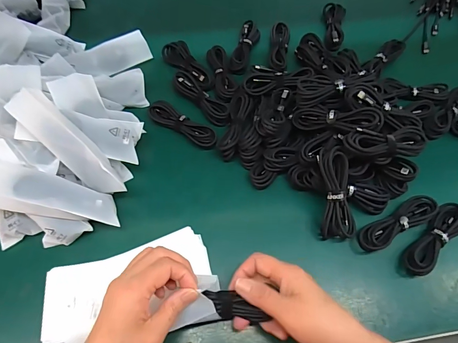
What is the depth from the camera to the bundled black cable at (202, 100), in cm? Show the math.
Edges: (174, 76), (228, 121)
Actual size parallel to the image plane ≈ 10.9 cm
Size in the image = √((228 - 174)² + (121 - 76)²) = 70 px
Focal length ≈ 320 px
Distance from the camera = focal length · actual size / size in the image = 320 · 10.9 / 70 = 49.8 cm
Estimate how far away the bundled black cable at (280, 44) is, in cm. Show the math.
Edges: (281, 21), (276, 70)
Actual size parallel to the image plane ≈ 8.4 cm
Size in the image = √((281 - 276)² + (70 - 21)²) = 49 px
Distance from the camera = focal length · actual size / size in the image = 320 · 8.4 / 49 = 54.9 cm
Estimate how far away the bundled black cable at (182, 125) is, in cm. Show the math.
Edges: (150, 105), (215, 144)
Actual size parallel to the image plane ≈ 11.0 cm
Size in the image = √((215 - 150)² + (144 - 105)²) = 76 px
Distance from the camera = focal length · actual size / size in the image = 320 · 11.0 / 76 = 46.3 cm
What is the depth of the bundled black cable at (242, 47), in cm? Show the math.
Edges: (253, 21), (233, 73)
Actual size parallel to the image plane ≈ 9.6 cm
Size in the image = √((253 - 233)² + (73 - 21)²) = 56 px
Distance from the camera = focal length · actual size / size in the image = 320 · 9.6 / 56 = 54.9 cm
